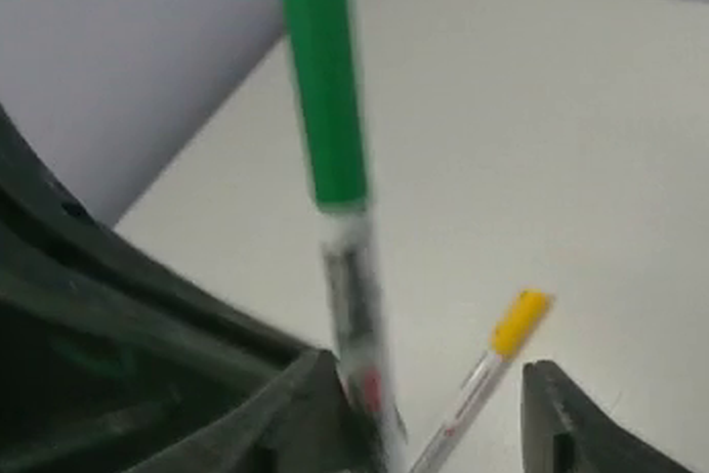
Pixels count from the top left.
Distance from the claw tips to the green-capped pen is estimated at 7 cm.
